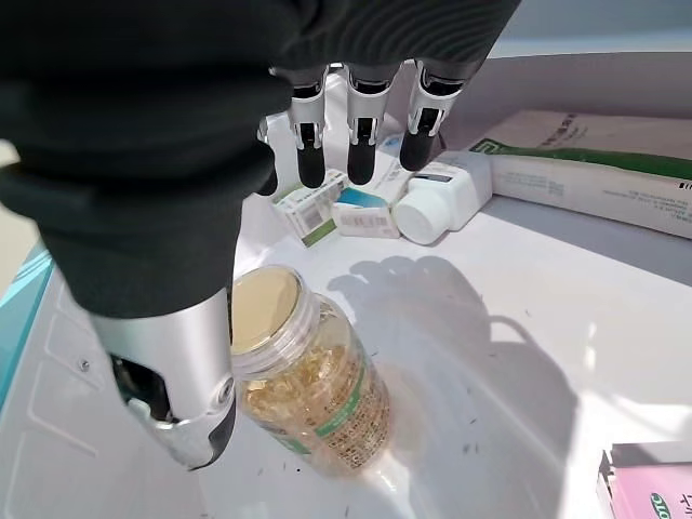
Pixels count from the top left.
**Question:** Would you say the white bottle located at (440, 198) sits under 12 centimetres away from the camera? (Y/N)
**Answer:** N

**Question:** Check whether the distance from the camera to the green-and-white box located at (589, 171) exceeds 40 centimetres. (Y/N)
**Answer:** N

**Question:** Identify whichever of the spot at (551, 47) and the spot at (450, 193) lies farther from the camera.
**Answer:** the spot at (450, 193)

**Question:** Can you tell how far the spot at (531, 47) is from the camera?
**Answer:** ~14 centimetres

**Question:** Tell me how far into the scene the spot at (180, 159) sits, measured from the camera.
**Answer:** ~5 centimetres

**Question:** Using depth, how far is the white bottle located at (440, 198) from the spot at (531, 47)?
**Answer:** ~11 centimetres

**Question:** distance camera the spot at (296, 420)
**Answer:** ~12 centimetres

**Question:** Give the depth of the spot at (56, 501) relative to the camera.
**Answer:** ~12 centimetres

